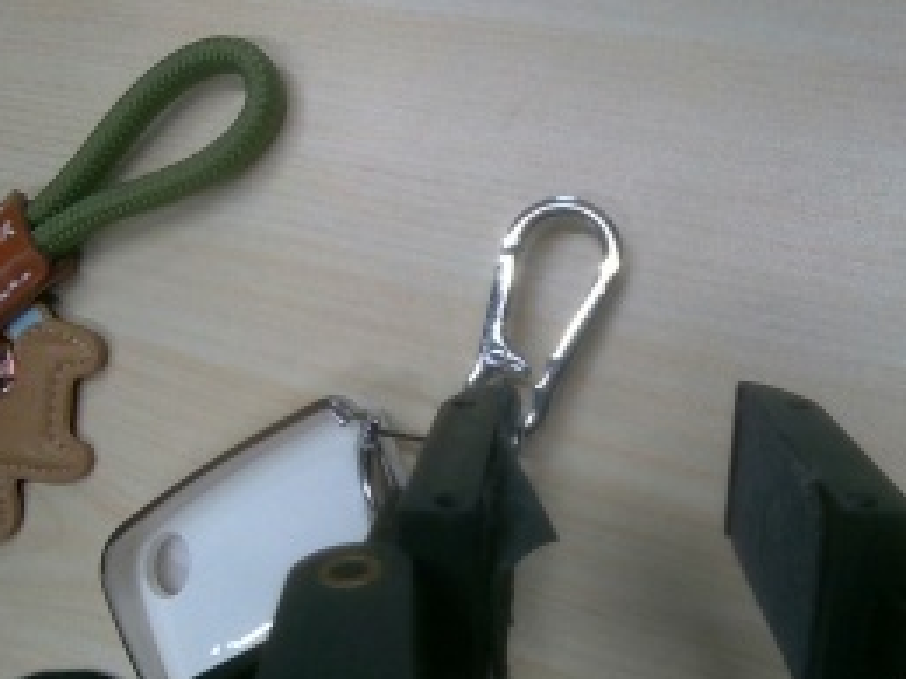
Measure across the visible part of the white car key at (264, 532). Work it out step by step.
Actual size ≈ 7.2 cm
Endpoints: (119, 629), (411, 435)
Size in pixels = sqrt((411 - 119)^2 + (629 - 435)^2) = 351 px
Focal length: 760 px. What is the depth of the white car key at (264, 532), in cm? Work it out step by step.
Depth = focal length * actual size / size in pixels = 760 * 7.2 / 351 = 15.6 cm
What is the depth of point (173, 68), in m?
0.164
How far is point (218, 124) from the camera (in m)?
0.167
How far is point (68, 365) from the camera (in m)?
0.175
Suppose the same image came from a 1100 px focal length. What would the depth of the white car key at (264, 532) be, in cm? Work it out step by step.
Depth = focal length * actual size / size in pixels = 1100 * 7.2 / 351 = 22.6 cm
